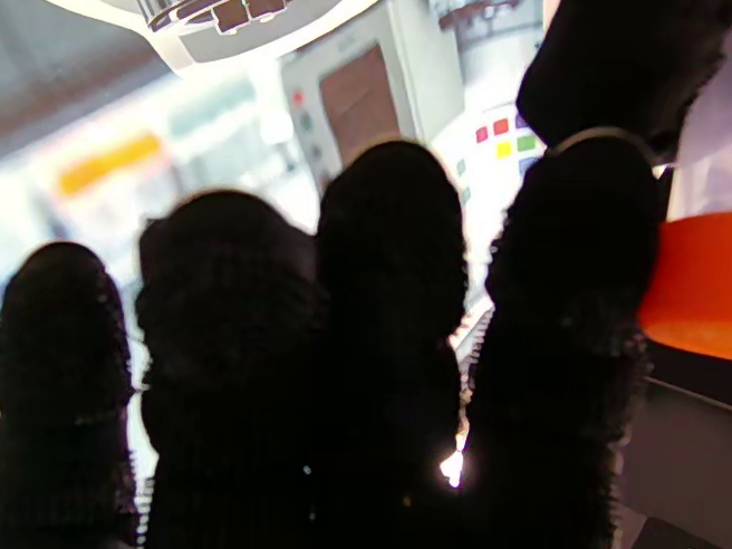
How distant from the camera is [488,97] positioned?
125.0 cm

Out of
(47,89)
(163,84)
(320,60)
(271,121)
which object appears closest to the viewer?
(47,89)

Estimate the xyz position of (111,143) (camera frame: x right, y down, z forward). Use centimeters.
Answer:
(-25.8, -13.2, 60.7)

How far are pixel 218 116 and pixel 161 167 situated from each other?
100 mm

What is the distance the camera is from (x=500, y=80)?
4.133 ft

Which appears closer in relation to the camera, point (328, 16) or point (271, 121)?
point (271, 121)

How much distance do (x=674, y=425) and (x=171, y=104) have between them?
10.248 ft

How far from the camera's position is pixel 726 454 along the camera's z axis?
9.605 feet

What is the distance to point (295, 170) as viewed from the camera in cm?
82.7

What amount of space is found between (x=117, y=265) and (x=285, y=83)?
32.6cm

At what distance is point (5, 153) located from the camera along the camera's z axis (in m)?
0.535

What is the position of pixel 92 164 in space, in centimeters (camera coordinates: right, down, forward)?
(-27.2, -10.9, 59.6)

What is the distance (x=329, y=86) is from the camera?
86.9 cm

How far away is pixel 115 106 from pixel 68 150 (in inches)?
2.64

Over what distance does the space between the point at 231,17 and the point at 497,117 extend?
2.367ft

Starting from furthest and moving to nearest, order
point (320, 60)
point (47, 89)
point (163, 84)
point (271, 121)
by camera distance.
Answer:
1. point (320, 60)
2. point (271, 121)
3. point (163, 84)
4. point (47, 89)

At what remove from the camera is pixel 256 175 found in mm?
769

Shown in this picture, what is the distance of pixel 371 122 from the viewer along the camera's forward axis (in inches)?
37.88

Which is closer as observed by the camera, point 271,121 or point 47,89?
point 47,89

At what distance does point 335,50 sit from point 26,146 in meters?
0.467

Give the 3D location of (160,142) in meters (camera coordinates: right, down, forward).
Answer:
(-0.222, -0.142, 0.650)

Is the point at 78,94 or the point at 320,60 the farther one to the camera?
the point at 320,60

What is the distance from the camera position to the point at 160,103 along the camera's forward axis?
64.5cm
